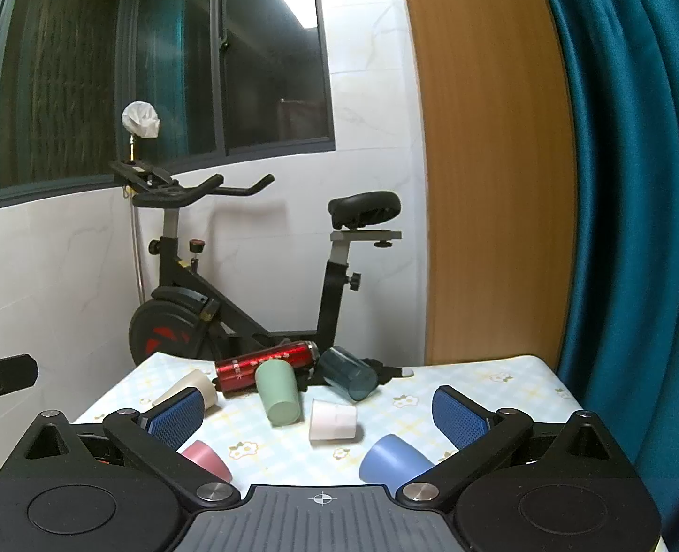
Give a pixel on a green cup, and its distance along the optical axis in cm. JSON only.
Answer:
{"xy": [278, 398], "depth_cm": 48.4}

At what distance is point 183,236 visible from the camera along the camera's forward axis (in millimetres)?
1290

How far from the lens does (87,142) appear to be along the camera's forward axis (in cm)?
118.2

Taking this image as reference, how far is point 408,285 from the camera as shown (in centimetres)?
122.1

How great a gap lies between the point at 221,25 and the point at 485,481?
5.442ft

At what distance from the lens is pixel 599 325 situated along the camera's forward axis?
51.9 centimetres

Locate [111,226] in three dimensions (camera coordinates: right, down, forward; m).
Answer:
(-0.878, -0.212, 1.153)

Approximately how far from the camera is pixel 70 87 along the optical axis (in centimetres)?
102.9

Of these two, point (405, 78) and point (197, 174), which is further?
point (197, 174)

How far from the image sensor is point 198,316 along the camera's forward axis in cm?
103.5

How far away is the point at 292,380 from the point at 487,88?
60.6 centimetres

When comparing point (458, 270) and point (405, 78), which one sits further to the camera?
point (405, 78)

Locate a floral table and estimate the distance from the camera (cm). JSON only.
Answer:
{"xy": [498, 392], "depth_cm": 52.4}

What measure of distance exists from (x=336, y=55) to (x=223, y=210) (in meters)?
0.708

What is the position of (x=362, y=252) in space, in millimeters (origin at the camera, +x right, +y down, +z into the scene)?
(78, -82, 1214)

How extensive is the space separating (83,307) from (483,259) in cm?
122.4

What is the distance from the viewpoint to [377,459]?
1.111 feet

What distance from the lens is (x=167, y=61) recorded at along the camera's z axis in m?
1.279

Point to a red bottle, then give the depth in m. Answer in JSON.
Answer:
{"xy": [261, 356], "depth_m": 0.591}
